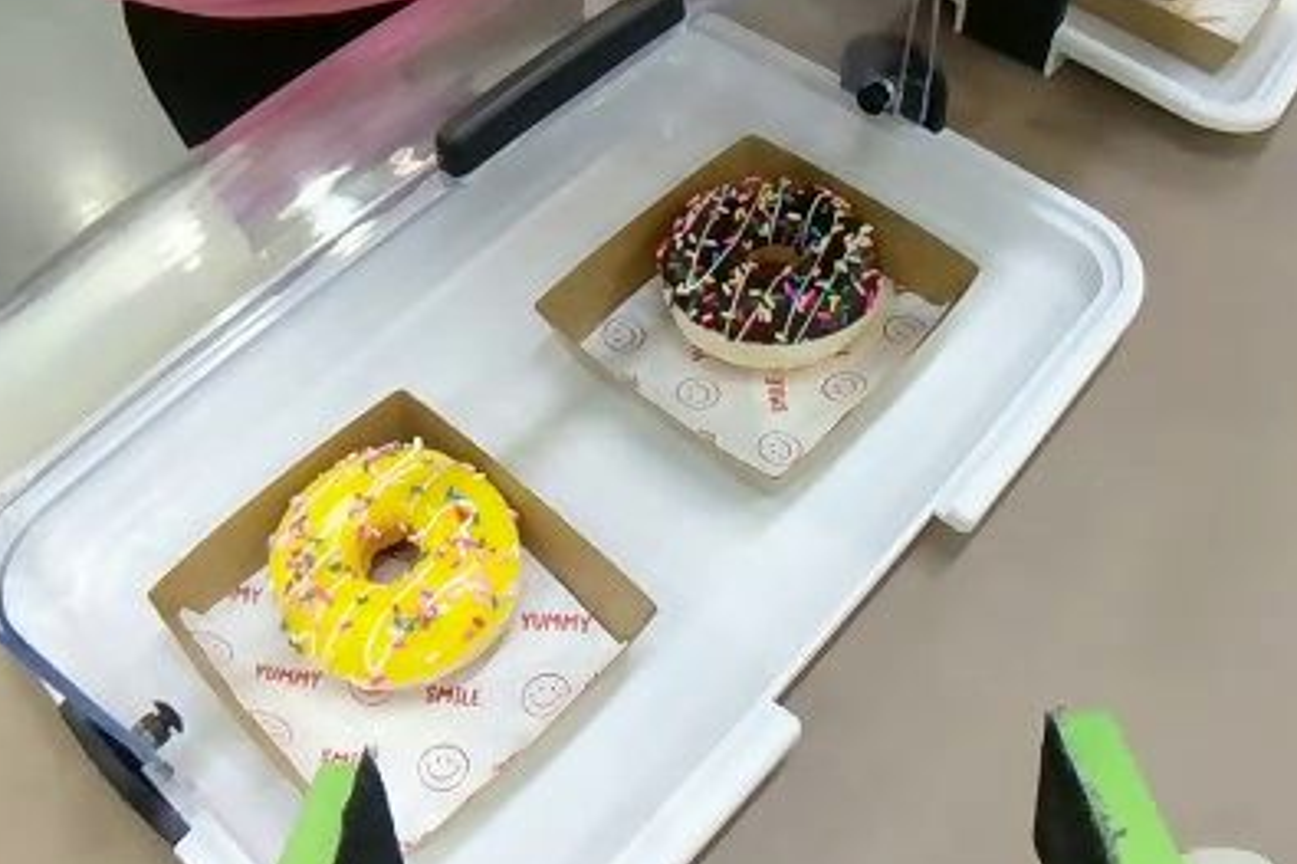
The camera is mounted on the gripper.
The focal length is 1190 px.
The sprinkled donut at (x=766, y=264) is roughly 9.0 cm across.
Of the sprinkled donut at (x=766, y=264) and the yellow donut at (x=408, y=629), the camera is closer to the yellow donut.
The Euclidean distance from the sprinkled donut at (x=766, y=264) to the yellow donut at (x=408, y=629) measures 20.6 cm.
